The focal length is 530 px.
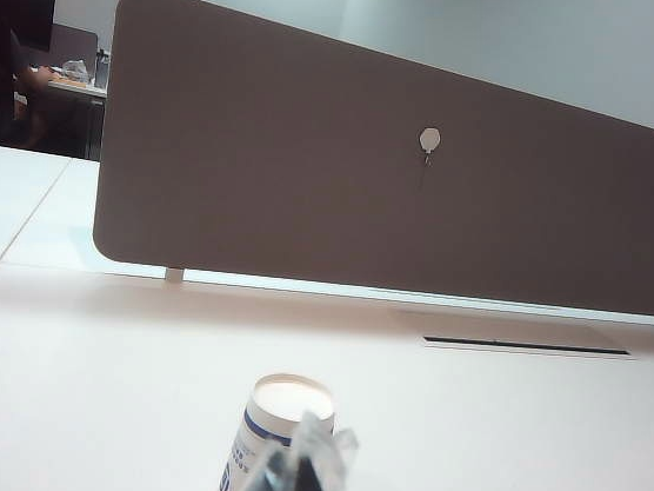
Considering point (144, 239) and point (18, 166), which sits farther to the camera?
point (18, 166)

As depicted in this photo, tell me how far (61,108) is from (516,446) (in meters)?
3.302

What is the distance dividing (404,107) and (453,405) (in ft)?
1.259

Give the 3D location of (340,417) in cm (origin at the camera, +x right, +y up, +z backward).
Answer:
(1.2, -15.6, -48.3)

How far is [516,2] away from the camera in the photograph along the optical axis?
2429mm

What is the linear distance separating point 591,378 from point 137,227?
0.612 m

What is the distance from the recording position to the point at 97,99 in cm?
316.9

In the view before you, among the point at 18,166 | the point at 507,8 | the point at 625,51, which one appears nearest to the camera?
the point at 18,166

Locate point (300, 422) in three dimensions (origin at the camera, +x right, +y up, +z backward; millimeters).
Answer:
(-15, -98, -295)

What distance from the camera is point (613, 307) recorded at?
3.088 ft

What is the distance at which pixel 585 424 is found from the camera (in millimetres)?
571

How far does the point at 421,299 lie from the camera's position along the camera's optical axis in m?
0.853

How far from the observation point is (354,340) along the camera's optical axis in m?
0.649

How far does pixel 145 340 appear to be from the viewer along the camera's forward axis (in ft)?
1.778

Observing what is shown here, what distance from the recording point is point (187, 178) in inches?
25.86

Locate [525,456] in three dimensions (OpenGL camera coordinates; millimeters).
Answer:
(183, -195, -488)

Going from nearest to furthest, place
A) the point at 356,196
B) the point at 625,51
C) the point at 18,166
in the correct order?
the point at 356,196 → the point at 18,166 → the point at 625,51

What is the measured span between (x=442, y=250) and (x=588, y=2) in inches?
70.80

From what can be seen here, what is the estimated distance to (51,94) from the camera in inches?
122.19

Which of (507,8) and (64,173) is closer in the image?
(64,173)

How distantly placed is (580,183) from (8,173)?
101.6cm

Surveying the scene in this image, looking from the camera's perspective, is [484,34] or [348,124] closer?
[348,124]

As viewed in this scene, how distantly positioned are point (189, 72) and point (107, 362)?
1.089 ft
